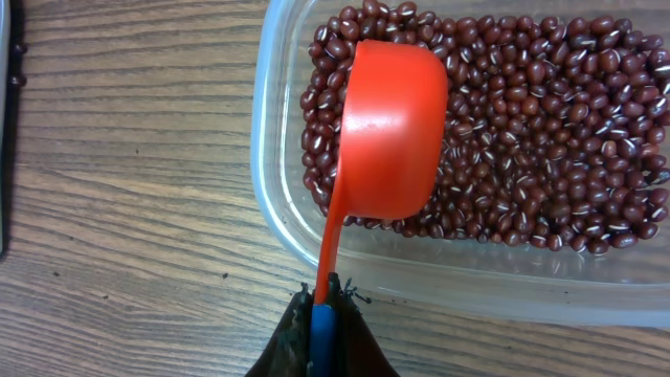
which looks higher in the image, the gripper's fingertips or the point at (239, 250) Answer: In the image, the point at (239, 250) appears higher than the gripper's fingertips.
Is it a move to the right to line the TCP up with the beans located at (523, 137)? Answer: yes
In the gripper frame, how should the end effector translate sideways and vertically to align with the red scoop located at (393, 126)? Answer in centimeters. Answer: Go 1.7 centimeters right and 4.6 centimeters up.
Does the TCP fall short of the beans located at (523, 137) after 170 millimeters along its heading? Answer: no
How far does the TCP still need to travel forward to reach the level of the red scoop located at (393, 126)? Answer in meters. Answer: 0.024 meters or so.
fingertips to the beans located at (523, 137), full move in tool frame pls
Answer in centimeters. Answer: Go 8.2 centimeters right, 3.0 centimeters up and 7.0 centimeters forward.
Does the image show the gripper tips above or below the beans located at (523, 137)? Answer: The gripper tips appear below the beans located at (523, 137) in the image.
